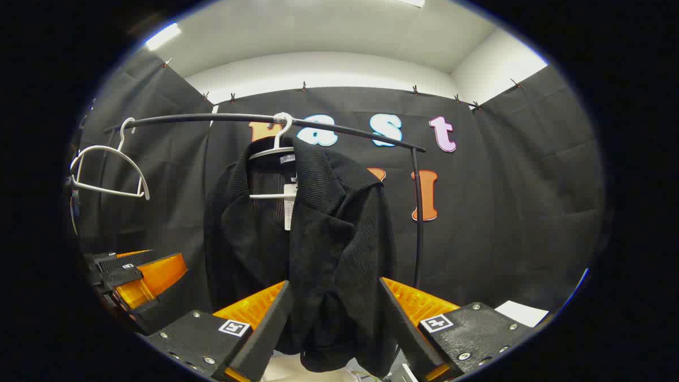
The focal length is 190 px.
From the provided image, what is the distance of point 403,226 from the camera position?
2.963 ft

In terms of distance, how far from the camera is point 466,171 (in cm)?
94.7

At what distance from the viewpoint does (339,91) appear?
110.2 cm

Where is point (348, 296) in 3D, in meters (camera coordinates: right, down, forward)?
(0.016, 0.181, 0.232)

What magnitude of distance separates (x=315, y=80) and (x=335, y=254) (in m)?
1.42

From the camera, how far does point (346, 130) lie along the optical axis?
1.410ft

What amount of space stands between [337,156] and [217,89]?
1.67 metres

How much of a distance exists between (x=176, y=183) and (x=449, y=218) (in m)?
1.60

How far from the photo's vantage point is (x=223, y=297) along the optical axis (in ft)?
0.94

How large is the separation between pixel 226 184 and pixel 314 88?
1.15 m

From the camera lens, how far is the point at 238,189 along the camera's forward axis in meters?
0.30

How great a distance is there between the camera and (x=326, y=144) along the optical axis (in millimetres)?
1061

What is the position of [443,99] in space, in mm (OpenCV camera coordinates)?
(820, -815, 1076)

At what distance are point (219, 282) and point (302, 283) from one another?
0.22 metres

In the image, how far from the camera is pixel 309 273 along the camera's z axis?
0.26m

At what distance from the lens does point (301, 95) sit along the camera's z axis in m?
1.10

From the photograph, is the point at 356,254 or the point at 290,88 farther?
the point at 290,88

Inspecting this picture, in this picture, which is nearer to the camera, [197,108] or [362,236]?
[362,236]

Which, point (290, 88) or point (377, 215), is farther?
point (290, 88)

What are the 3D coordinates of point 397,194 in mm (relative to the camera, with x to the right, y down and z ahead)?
(314, 19, 953)

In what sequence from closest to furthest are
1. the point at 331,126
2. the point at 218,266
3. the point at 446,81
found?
the point at 218,266, the point at 331,126, the point at 446,81

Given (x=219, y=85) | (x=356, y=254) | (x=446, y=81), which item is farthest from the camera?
(x=446, y=81)

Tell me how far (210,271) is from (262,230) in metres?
0.19
